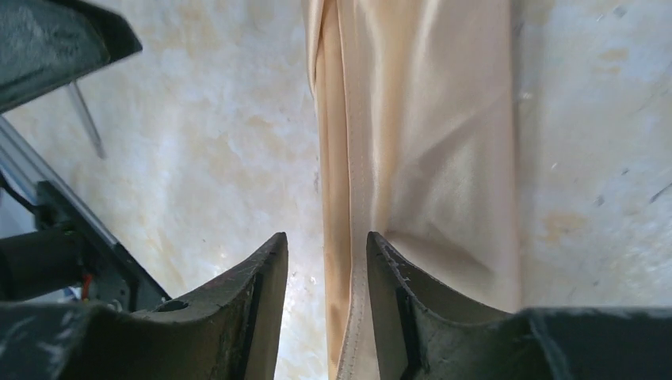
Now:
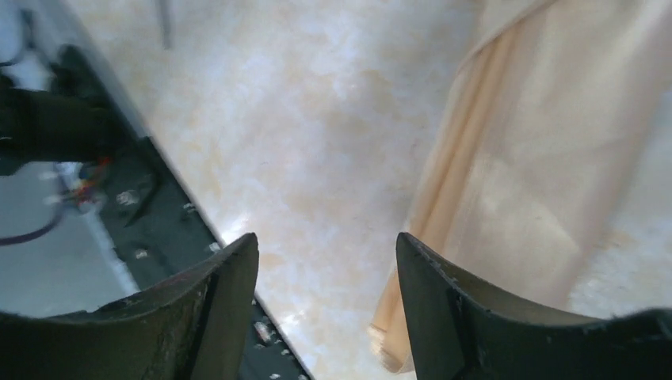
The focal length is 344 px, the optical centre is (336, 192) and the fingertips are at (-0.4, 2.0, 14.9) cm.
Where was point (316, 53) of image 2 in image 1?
[206, 118]
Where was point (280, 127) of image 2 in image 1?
[204, 201]
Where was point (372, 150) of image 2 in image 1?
[282, 198]
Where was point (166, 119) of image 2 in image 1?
[123, 223]
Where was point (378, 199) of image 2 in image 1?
[306, 248]
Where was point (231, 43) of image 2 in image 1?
[144, 136]
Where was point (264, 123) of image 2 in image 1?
[191, 202]
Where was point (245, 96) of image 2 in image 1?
[169, 181]
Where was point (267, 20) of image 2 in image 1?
[161, 103]
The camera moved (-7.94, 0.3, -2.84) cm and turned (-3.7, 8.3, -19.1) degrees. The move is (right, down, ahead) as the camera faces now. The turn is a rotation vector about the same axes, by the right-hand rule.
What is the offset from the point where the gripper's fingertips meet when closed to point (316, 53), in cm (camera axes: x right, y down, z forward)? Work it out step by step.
Match in image 1: (206, 118)
Lens distortion: small
With the camera's turn undone = (206, 118) rotated by (3.7, -8.3, 19.1) degrees = (182, 38)
Disparity in x = 182 − 316 = -134 px
Pixels from centre = 182 − 336 = -154 px
Depth = (focal length × move right − pixels from centre × move ahead) ÷ disparity = (344 × (-7.94) − (-154) × (-2.84)) ÷ (-134) = (-2731.36 − 437.36) ÷ (-134) = -3168.72 ÷ (-134) = 23.6 cm
Right of the camera = (x − centre x) × depth ÷ focal length = (316 − 336) × 23.6 ÷ 344 = -1.4 cm
Down from the camera = (y − centre y) × depth ÷ focal length = (53 − 192) × 23.6 ÷ 344 = -9.5 cm
From the fingertips = (right, down, depth) − fingertips = (-1.4, -9.5, 23.6) − (-0.4, 2.0, 14.9) = (-1.0, -11.5, 8.7) cm
Would closing now pinch that exact spot? no
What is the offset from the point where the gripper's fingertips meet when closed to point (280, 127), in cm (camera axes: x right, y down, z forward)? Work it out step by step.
Match in image 1: (204, 201)
Lens distortion: small
With the camera's turn undone = (204, 201) rotated by (3.7, -8.3, 19.1) degrees = (152, 123)
Disparity in x = 152 − 280 = -128 px
Pixels from centre = 152 − 336 = -184 px
Depth = (focal length × move right − pixels from centre × move ahead) ÷ disparity = (344 × (-7.94) − (-184) × (-2.84)) ÷ (-128) = (-2731.36 − 522.56) ÷ (-128) = -3253.92 ÷ (-128) = 25.4 cm
Right of the camera = (x − centre x) × depth ÷ focal length = (280 − 336) × 25.4 ÷ 344 = -4.1 cm
Down from the camera = (y − centre y) × depth ÷ focal length = (127 − 192) × 25.4 ÷ 344 = -4.8 cm
From the fingertips = (right, down, depth) − fingertips = (-4.1, -4.8, 25.4) − (-0.4, 2.0, 14.9) = (-3.7, -6.8, 10.5) cm
Would closing now pinch that exact spot? no
